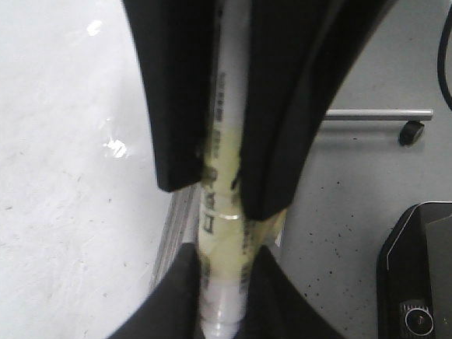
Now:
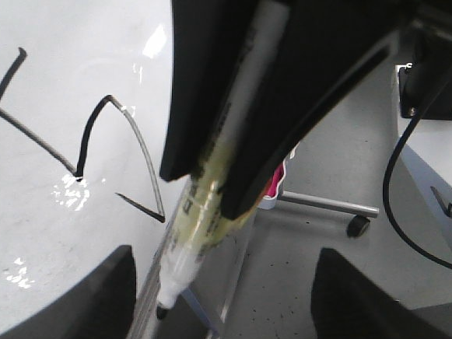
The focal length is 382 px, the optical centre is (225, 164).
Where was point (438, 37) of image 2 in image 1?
moved
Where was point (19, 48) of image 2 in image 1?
out of view
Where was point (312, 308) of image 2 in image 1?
on the gripper
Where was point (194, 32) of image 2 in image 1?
moved
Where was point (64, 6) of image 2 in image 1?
out of view
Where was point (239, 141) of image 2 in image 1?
moved
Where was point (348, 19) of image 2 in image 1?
moved
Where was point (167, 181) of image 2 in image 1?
moved
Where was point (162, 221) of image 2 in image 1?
hidden
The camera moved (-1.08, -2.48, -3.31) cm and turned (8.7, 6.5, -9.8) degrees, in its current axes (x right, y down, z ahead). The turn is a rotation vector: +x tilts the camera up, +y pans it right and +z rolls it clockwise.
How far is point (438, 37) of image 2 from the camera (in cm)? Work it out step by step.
In image 1: it moved, so can't triangulate
Estimated depth: about 10.5 cm
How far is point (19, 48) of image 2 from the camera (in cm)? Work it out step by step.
In image 1: out of view, so can't triangulate
Estimated depth: about 24.0 cm
